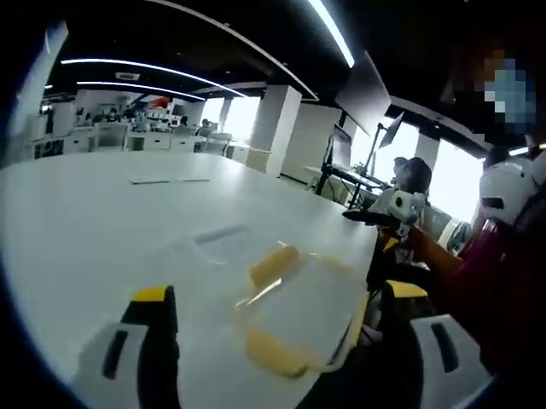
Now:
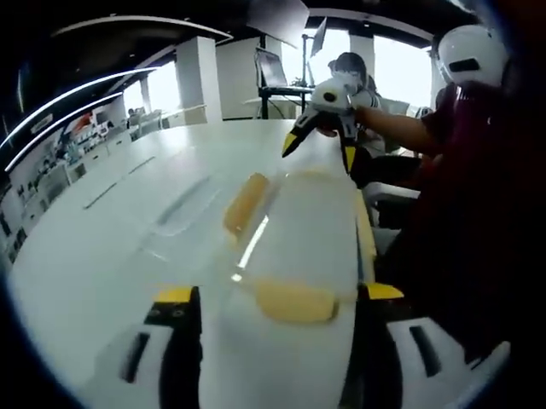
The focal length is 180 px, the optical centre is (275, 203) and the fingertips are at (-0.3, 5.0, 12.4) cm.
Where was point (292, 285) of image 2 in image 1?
[279, 341]
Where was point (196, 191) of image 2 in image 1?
[234, 233]
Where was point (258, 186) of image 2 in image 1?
[288, 255]
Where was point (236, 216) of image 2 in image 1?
[260, 272]
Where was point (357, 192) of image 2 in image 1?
[365, 293]
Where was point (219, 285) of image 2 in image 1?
[224, 317]
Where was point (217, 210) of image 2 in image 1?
[245, 259]
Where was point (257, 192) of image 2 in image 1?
[284, 260]
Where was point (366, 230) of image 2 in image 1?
[356, 325]
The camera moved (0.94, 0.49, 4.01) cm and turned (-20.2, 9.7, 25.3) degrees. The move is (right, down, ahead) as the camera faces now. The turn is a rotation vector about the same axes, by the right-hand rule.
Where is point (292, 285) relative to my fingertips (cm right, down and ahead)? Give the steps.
Match in image 1: (279, 341)
Lens distortion: too large to triangulate
Depth by eye ≈ 14.8 cm
Right of the camera ≈ 1.5 cm
Down from the camera ≈ 7.3 cm
From the fingertips = (right, down, depth) - fingertips = (1.5, 7.3, 14.8) - (-0.3, 5.0, 12.4) = (1.8, 2.3, 2.4) cm
Between the fingers? no
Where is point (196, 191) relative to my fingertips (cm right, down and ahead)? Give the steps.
Match in image 1: (234, 233)
Lens distortion: too large to triangulate
Depth by eye ≈ 28.6 cm
Right of the camera ≈ -13.5 cm
Down from the camera ≈ -2.1 cm
From the fingertips = (right, down, depth) - fingertips = (-13.5, -2.1, 28.6) - (-0.3, 5.0, 12.4) = (-13.2, -7.1, 16.2) cm
Between the fingers? no
